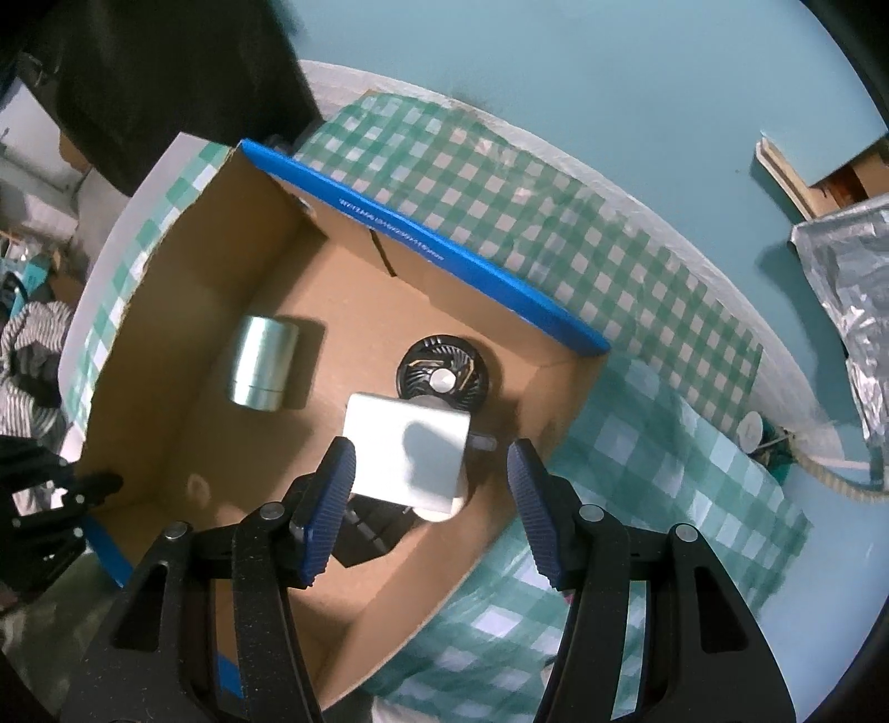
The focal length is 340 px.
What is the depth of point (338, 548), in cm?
18.6
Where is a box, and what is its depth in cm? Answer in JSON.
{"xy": [276, 239], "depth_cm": 23.4}
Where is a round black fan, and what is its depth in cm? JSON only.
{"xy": [445, 367], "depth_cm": 21.2}
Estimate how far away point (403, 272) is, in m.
0.221
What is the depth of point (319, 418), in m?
0.240
